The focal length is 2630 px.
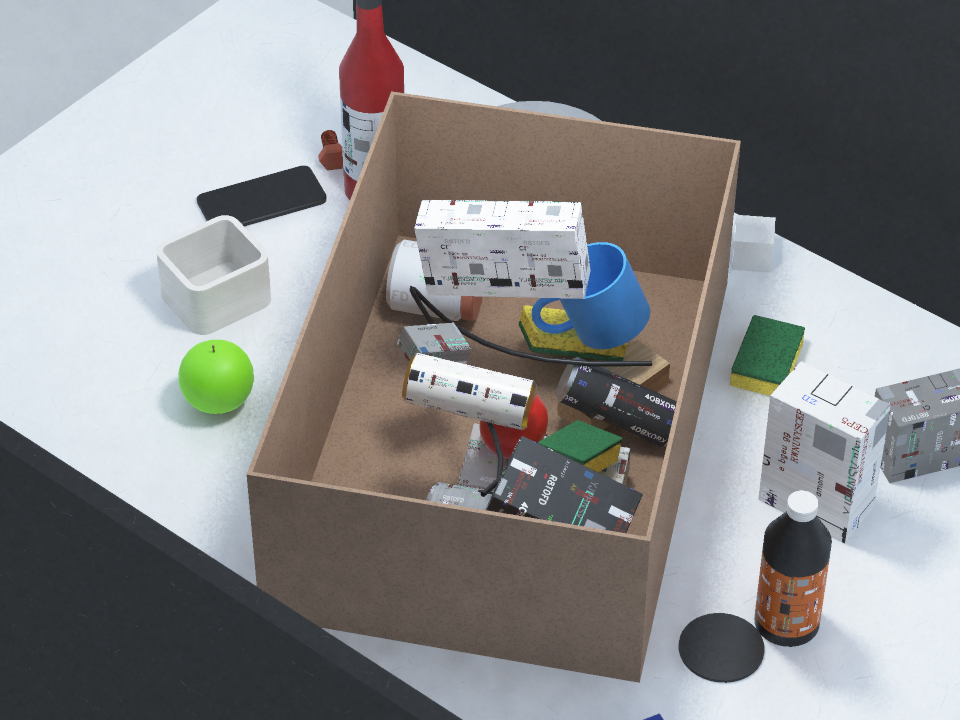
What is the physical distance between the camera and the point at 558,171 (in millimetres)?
3005

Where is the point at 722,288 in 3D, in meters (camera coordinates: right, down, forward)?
(0.277, -0.082, 3.004)

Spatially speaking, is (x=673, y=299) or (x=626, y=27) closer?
(x=673, y=299)

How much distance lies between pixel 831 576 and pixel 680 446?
0.713 feet

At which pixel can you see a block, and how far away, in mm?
(753, 243), 3062 mm

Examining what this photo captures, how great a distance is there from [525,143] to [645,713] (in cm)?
70.4

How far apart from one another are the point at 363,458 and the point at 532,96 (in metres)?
0.88

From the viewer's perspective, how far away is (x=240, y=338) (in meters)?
3.01

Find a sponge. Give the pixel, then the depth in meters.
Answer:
(585, 445), 2.757 meters

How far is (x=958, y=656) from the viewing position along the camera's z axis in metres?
2.69

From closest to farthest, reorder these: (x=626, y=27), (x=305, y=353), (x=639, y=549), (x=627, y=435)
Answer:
(x=639, y=549) < (x=305, y=353) < (x=627, y=435) < (x=626, y=27)

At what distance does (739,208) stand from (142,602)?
4.909 feet

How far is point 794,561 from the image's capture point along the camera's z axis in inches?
102.61

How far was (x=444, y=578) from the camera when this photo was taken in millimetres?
2616

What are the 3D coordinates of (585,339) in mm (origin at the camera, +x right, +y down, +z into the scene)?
(116, -23, 2885)

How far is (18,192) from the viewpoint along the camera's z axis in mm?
3189

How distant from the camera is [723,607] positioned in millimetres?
2735

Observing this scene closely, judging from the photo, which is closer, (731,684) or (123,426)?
(731,684)

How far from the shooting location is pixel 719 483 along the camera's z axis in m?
2.86
